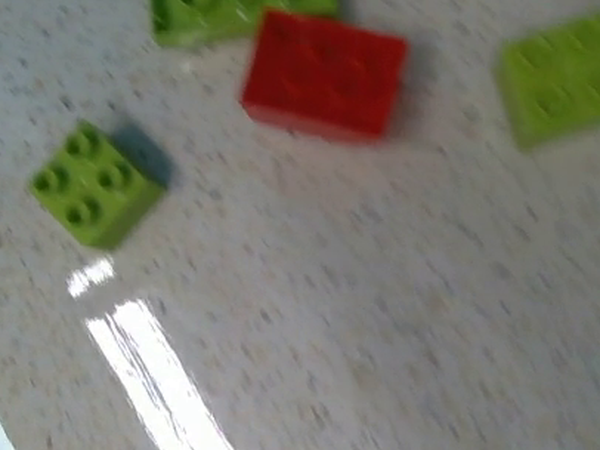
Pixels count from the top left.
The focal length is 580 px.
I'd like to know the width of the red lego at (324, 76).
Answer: 4.7 centimetres
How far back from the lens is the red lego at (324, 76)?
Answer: 18.0 centimetres
